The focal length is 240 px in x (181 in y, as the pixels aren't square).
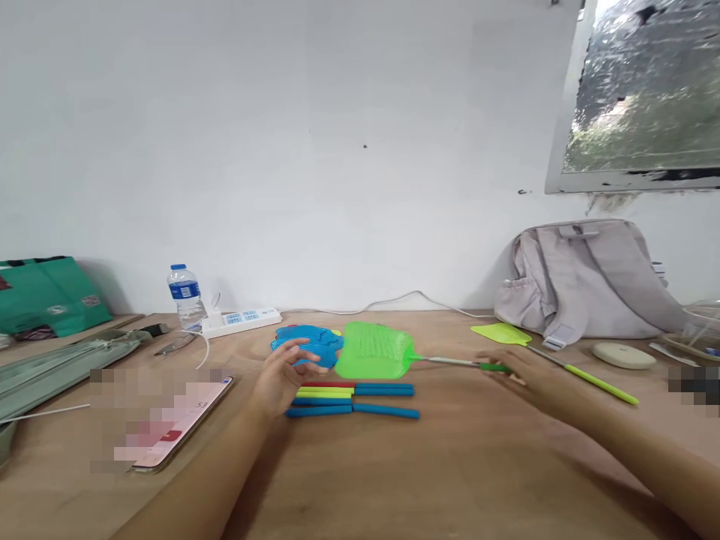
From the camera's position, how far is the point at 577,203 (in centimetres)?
69.4

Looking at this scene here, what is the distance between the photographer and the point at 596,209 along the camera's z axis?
2.289 ft

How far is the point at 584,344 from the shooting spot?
0.541 m

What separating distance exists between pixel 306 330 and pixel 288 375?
243mm

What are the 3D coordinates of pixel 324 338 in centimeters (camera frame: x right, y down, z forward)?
(-8.3, 20.9, 53.9)

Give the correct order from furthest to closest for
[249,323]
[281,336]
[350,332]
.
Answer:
[249,323] > [281,336] > [350,332]

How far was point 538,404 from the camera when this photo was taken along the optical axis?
0.955 feet

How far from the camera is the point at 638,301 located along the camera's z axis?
58.1 centimetres

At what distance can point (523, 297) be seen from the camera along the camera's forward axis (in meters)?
0.599

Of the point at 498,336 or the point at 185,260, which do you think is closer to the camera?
the point at 498,336

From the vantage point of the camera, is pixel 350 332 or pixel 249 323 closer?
pixel 350 332

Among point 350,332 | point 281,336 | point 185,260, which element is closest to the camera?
point 350,332

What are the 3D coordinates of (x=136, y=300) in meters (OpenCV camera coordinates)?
(-0.747, 0.138, 0.750)

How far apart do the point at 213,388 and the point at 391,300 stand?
1.664 feet

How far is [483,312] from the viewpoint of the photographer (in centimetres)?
73.2

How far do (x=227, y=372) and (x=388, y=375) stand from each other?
1.040 ft

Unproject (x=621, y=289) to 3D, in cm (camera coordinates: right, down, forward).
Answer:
(59.9, 6.1, 59.1)

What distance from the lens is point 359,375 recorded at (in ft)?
1.070

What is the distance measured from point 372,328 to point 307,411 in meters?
0.185

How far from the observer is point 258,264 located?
2.345ft

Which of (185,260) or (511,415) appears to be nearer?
(511,415)

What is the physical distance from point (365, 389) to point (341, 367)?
0.095 m

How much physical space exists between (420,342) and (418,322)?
0.373ft
